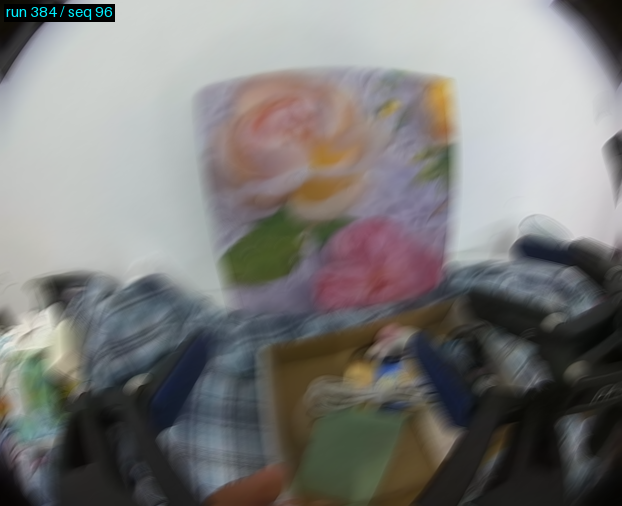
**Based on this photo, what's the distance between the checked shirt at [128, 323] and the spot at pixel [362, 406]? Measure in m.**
About 0.263 meters.

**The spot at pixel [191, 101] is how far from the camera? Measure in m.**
About 0.200 meters.

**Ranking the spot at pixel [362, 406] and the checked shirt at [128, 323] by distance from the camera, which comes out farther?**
The checked shirt at [128, 323].

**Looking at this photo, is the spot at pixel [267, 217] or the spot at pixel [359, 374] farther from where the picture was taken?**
The spot at pixel [267, 217].

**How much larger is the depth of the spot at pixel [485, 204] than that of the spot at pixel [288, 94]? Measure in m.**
About 0.136 meters.

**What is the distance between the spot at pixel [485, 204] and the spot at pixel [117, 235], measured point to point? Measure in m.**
About 0.609 meters.

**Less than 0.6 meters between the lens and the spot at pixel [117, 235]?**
Yes.

